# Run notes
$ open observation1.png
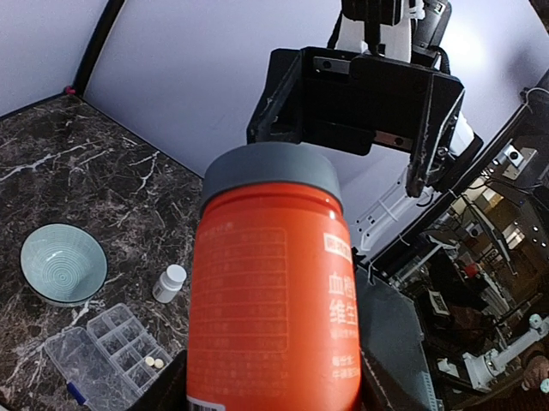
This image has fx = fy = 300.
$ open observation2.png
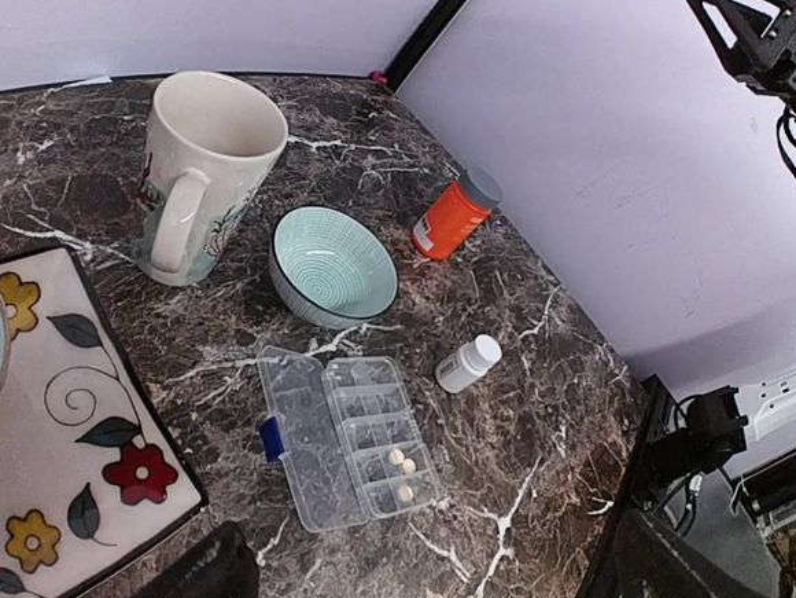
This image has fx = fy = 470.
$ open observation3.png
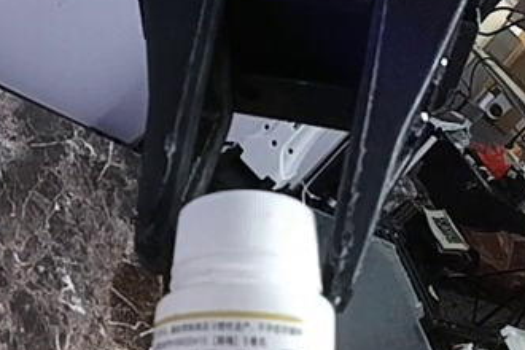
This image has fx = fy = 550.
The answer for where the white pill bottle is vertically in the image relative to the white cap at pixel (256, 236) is down.
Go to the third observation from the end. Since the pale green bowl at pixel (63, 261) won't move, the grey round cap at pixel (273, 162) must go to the left in the image to meet it.
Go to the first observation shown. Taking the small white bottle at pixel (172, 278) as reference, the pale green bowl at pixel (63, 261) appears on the left side in the photo.
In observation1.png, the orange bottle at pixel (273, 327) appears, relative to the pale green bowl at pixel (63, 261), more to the right.
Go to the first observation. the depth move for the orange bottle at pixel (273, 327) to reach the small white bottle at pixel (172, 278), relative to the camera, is farther
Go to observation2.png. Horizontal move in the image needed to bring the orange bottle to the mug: left.
